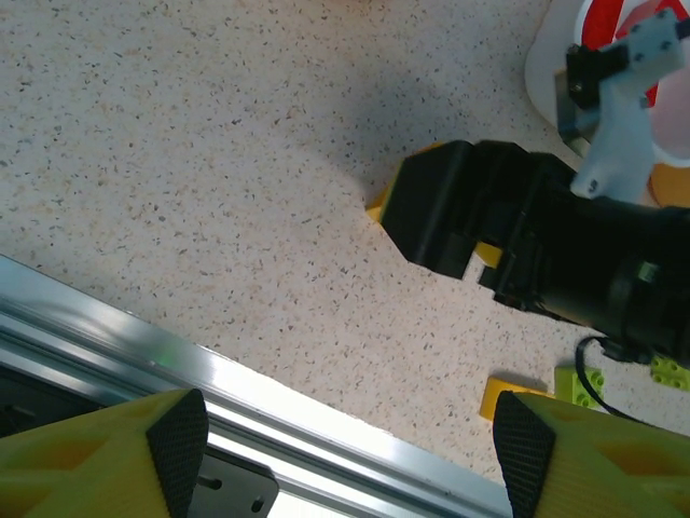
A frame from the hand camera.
What's the distance between pixel <71, 411> and the aluminium rail located at <162, 356>? [centimetres]
Roughly 5.3 cm in a straight line.
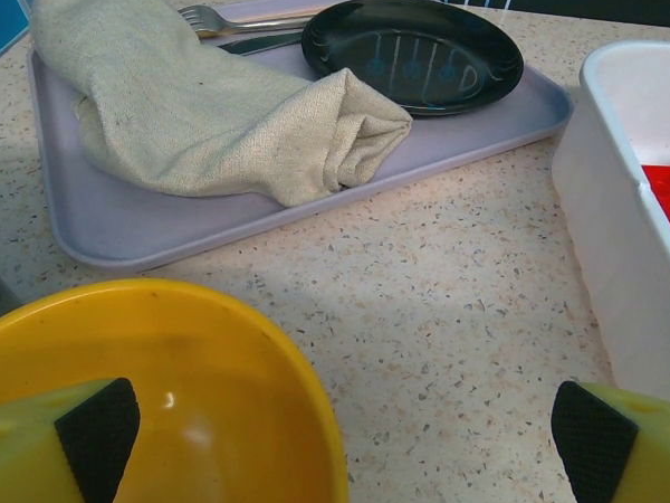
What's the distance between the yellow bowl located at <172, 381> and the folded cloth located at <206, 112>? [centimetres]
Roughly 15.0 cm in a straight line.
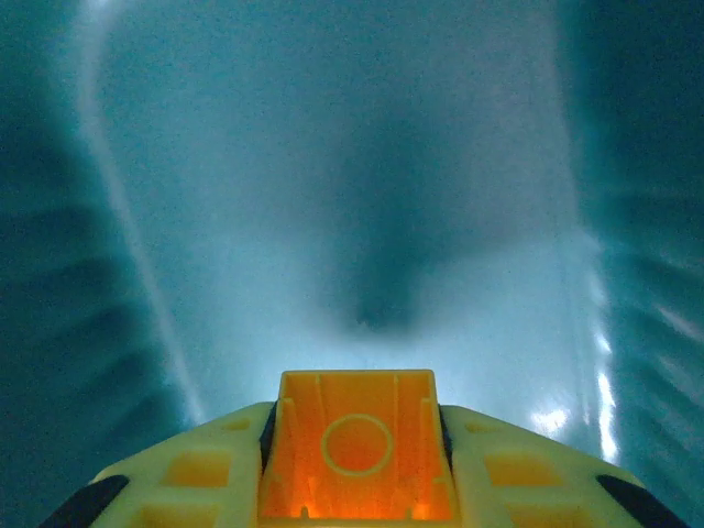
What's the distance between pixel <551, 57> and the yellow-orange lego located at <354, 446>? [centimetres]
Roughly 10.1 cm in a straight line.
